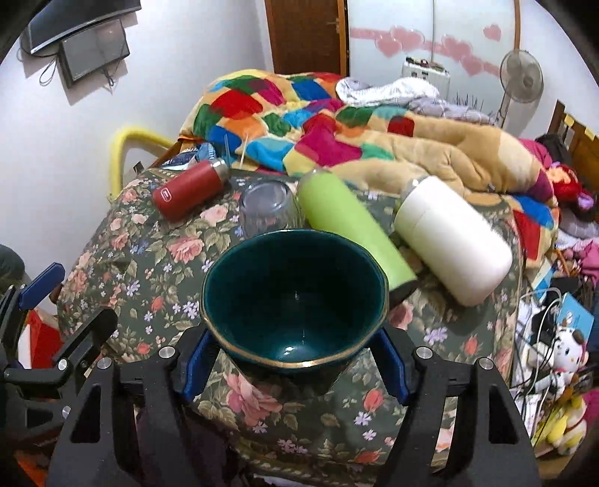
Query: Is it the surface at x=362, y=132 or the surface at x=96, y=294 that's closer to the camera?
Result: The surface at x=96, y=294.
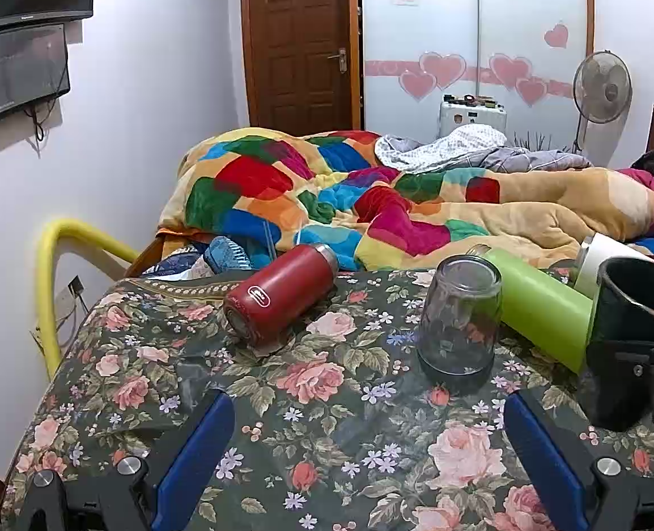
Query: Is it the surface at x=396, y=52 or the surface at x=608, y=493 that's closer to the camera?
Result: The surface at x=608, y=493.
